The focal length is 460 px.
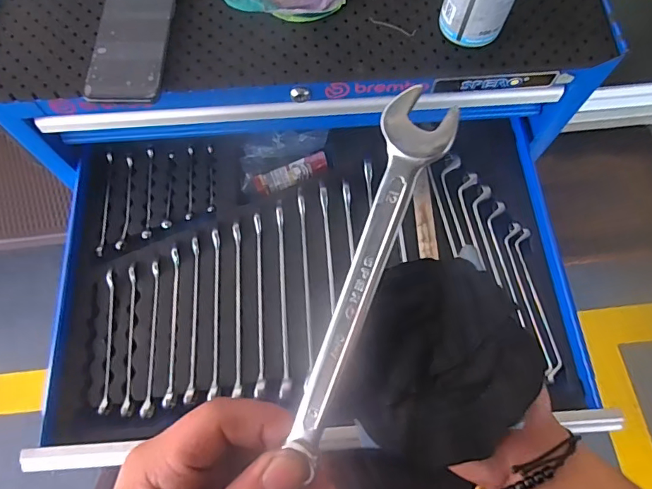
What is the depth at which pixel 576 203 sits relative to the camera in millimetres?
1454

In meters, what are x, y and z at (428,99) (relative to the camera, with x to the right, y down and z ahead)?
(0.113, -0.160, 0.509)

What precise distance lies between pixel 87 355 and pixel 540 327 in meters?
0.52

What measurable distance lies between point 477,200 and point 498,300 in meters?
0.29

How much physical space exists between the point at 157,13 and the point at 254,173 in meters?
0.21

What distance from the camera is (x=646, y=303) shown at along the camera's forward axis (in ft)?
4.63

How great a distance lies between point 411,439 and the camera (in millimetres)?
324

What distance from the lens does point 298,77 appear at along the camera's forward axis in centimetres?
46.5

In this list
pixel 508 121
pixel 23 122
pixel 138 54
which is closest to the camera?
pixel 138 54

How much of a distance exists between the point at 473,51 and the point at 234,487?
45.8 centimetres

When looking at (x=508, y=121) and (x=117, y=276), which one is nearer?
(x=117, y=276)

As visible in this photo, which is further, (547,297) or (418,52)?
(547,297)

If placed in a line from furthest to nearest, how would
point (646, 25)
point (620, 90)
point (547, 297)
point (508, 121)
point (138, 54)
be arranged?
point (646, 25) → point (620, 90) → point (508, 121) → point (547, 297) → point (138, 54)

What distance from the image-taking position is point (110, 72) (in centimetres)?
44.9

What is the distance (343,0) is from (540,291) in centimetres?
40.0

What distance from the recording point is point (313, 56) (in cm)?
47.1

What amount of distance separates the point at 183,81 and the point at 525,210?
43.7cm

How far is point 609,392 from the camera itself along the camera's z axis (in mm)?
1295

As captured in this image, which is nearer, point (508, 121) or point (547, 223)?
point (547, 223)

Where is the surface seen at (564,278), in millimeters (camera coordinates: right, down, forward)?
(276, 38, 547)

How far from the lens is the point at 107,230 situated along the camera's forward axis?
0.58 m

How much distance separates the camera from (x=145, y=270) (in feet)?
1.81

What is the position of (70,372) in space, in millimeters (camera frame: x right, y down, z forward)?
(-289, 143, 518)
